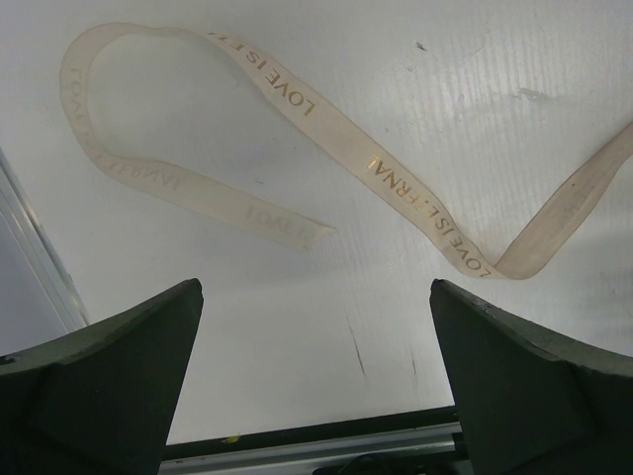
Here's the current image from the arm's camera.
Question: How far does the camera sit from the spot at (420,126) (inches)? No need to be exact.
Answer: Approximately 9 inches.

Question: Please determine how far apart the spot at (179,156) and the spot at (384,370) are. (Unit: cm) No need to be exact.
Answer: Looks like 22 centimeters.

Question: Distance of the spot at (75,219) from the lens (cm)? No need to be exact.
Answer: It's about 29 centimeters away.

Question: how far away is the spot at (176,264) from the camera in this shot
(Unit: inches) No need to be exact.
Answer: Somewhere near 11 inches.

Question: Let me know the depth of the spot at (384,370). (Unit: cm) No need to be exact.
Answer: The camera is 31 centimeters from the spot at (384,370).

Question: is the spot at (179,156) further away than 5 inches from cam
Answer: Yes

